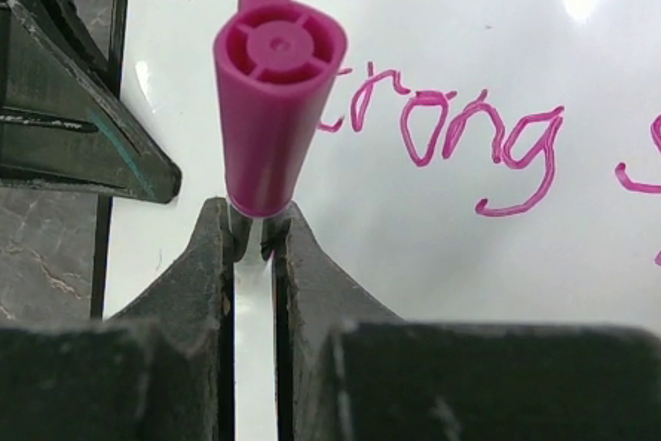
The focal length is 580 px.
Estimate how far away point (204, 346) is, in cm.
7.2
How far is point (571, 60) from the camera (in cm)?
15.7
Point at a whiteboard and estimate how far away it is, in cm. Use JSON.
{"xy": [526, 152], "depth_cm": 16.5}
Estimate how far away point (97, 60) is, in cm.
22.1
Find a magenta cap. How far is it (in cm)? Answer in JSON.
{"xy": [278, 49], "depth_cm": 5.8}
